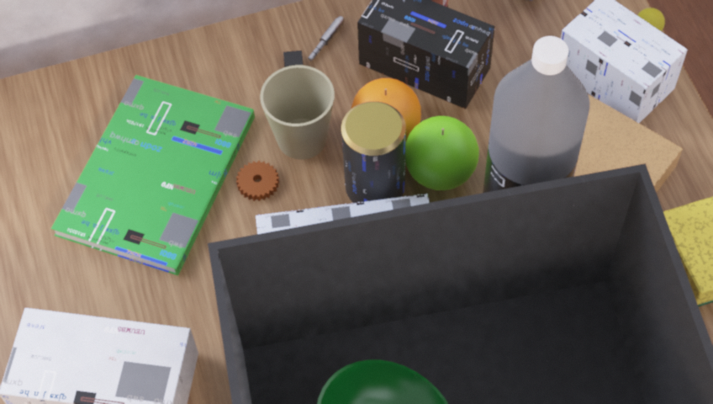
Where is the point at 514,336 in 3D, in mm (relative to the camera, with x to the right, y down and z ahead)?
(163, 138, 1293)

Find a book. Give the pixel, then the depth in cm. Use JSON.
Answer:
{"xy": [155, 174], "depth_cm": 138.7}

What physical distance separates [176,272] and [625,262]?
0.464 metres

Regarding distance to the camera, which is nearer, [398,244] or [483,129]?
[398,244]

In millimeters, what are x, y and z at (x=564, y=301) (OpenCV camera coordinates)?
(217, 104, 1311)

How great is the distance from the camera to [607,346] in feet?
4.215

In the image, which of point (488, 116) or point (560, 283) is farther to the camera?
point (488, 116)

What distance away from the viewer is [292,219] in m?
1.330

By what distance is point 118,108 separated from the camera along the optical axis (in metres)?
1.433

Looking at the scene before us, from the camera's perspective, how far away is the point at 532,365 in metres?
1.276

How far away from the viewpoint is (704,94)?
2.309 meters

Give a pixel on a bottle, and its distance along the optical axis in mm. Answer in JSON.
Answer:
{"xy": [536, 120], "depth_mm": 1129}

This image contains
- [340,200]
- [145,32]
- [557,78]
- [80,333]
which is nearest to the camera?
[557,78]

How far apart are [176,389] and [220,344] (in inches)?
3.85

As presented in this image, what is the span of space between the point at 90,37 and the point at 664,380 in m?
0.822

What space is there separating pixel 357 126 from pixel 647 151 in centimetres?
32.3

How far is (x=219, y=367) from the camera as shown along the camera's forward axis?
1287mm

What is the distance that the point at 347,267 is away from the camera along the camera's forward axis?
1183mm

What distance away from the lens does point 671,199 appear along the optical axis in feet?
4.505
